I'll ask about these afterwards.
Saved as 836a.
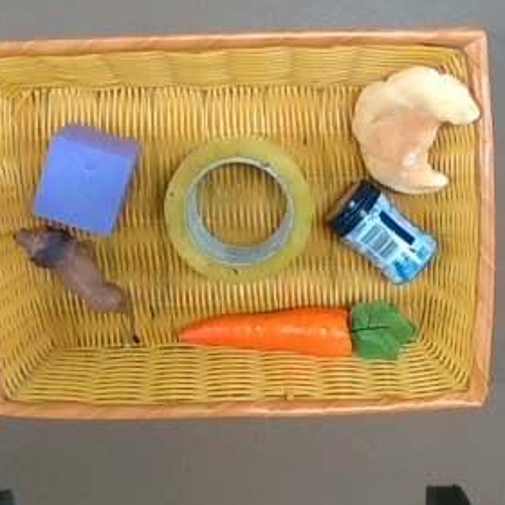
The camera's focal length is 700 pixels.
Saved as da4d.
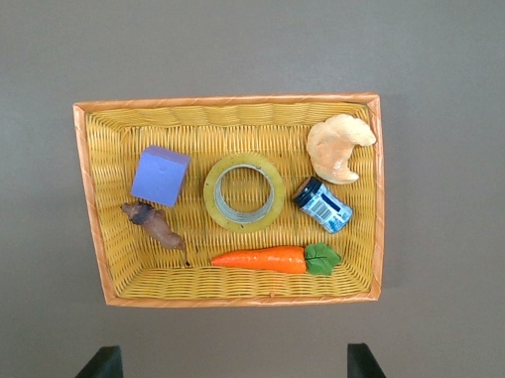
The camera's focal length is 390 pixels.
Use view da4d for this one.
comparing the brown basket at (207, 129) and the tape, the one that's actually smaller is the tape.
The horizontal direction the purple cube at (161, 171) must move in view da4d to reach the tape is right.
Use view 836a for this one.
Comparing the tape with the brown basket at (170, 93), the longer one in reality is the brown basket.
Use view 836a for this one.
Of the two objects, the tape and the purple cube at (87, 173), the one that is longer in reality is the tape.
